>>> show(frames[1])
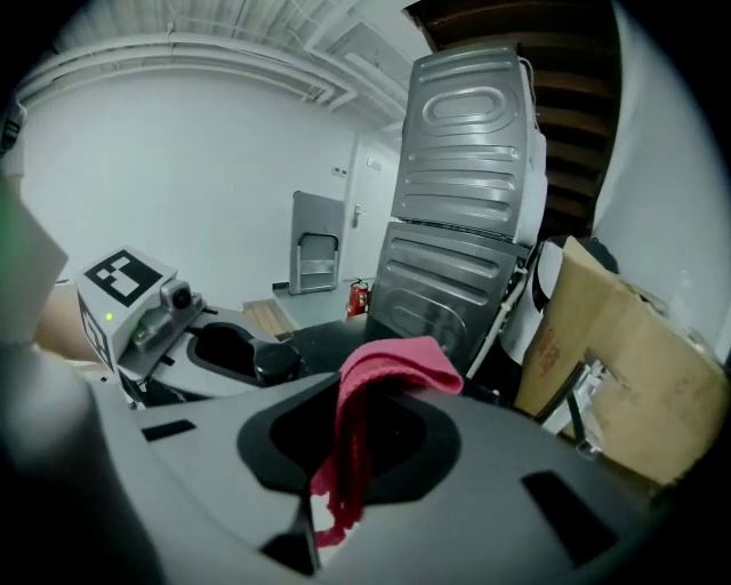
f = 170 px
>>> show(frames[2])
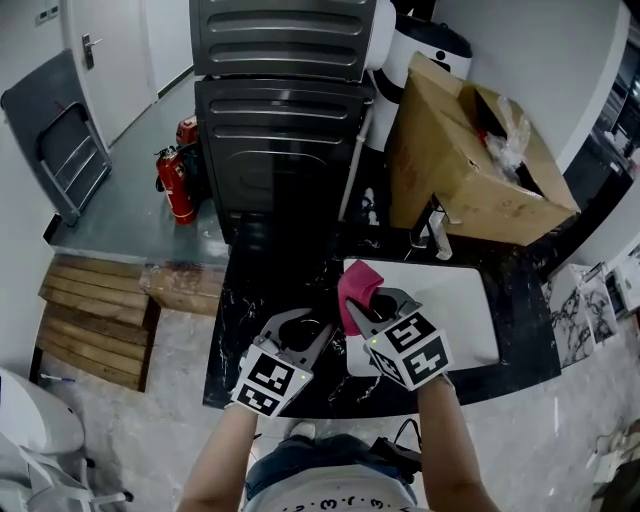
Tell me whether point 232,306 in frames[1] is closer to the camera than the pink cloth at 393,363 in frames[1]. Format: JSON {"estimate": false}
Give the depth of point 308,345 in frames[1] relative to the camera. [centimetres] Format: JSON {"estimate_cm": 34.4}
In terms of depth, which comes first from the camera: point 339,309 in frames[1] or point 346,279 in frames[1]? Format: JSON {"estimate": "point 339,309 in frames[1]"}
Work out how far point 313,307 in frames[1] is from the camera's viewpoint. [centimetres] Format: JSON {"estimate_cm": 170.2}
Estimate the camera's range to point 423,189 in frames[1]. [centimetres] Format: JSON {"estimate_cm": 55.4}
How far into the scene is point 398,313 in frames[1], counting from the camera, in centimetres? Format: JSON {"estimate_cm": 72.6}
